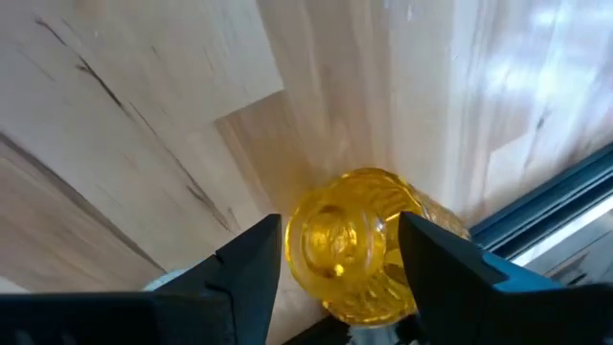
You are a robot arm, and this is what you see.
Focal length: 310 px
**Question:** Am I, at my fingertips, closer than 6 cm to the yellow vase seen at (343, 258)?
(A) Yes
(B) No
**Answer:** A

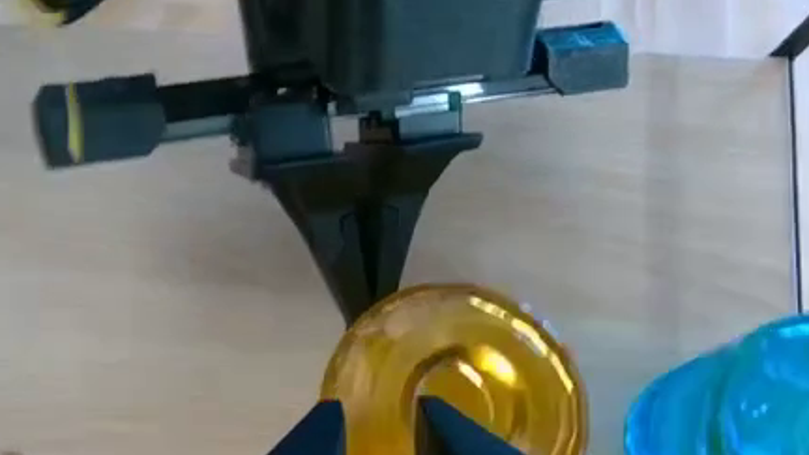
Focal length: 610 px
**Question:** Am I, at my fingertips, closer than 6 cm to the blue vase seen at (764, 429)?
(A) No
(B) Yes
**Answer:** A

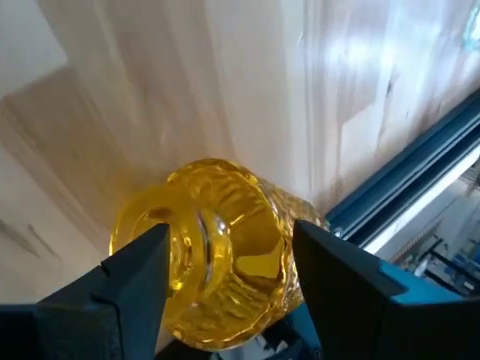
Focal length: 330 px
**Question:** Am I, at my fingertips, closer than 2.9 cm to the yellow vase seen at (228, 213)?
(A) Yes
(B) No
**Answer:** A

